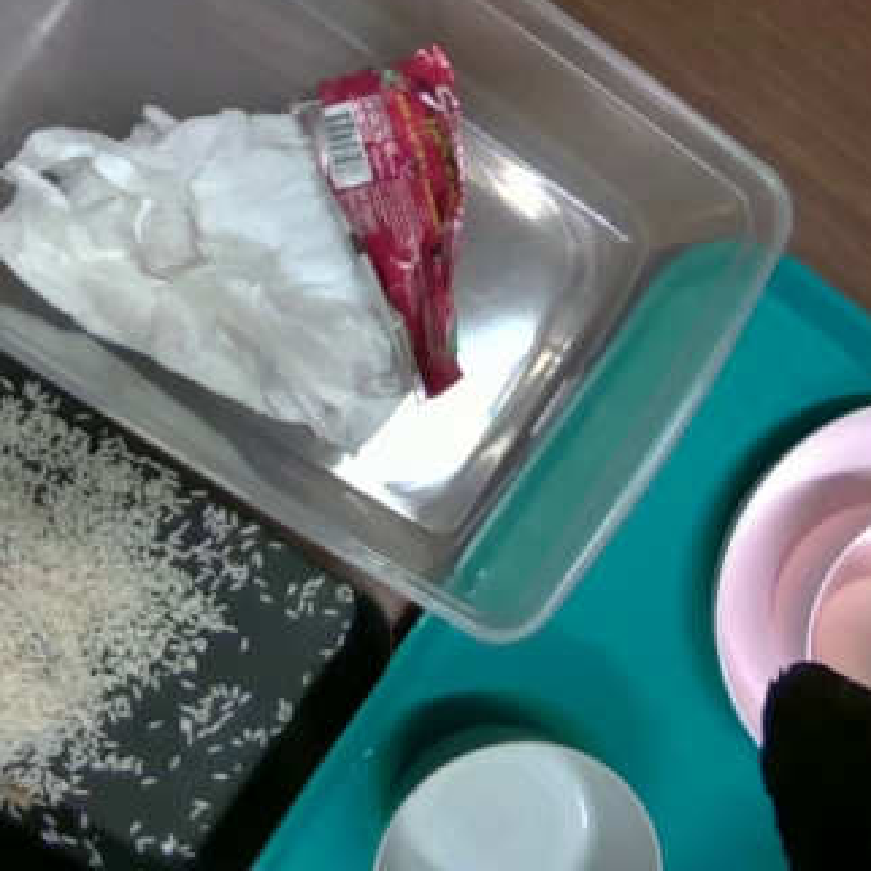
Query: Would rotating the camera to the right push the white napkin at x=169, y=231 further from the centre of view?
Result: yes
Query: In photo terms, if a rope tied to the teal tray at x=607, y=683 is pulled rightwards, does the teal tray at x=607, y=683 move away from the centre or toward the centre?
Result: away from the centre
